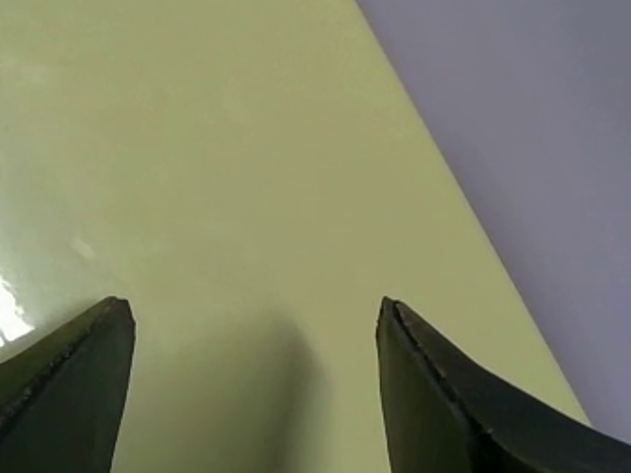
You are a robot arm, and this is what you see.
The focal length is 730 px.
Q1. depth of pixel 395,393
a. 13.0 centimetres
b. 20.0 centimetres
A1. a.

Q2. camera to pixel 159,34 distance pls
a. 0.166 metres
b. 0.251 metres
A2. a.

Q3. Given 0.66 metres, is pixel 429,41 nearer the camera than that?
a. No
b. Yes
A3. b.

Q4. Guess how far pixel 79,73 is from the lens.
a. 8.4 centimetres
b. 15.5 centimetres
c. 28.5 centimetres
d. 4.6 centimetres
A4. b.

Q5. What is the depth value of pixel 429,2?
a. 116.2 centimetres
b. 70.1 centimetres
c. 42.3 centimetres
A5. c.

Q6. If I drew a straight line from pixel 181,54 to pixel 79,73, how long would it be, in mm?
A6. 25 millimetres

